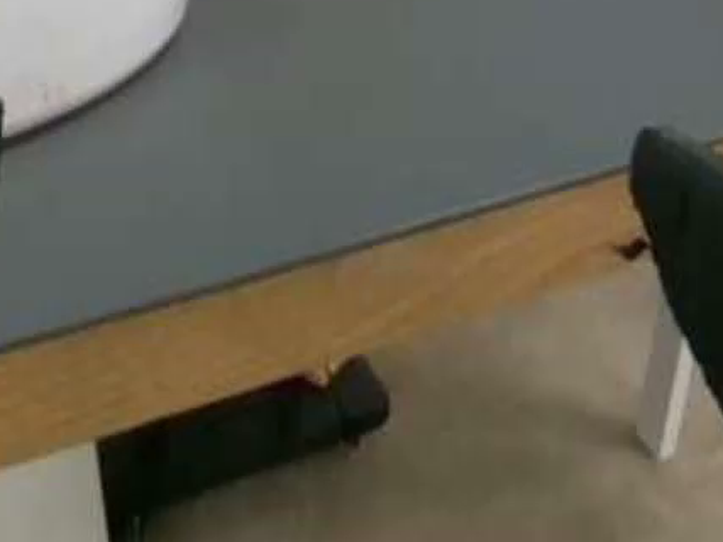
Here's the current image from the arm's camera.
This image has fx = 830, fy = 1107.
Would you say the spot at 439,36 lies more than 60 cm from where the camera is?
(A) No
(B) Yes
-> A
Please tell me the depth of the spot at 708,102 as seen from the camera.
(A) 25 cm
(B) 17 cm
(C) 36 cm
(D) 12 cm
-> A
How much distance separates the camera from the spot at 55,44?
(A) 22 cm
(B) 10 cm
-> A
what is distance of the spot at 336,424 to the camera
(A) 133 cm
(B) 262 cm
-> A
Can you tell if the spot at 55,498 is closer to the camera than the spot at 544,412?
(A) Yes
(B) No
-> A
How far is the spot at 613,253 from me, looking through this camera?
(A) 43 cm
(B) 23 cm
(C) 12 cm
(D) 7 cm
-> B
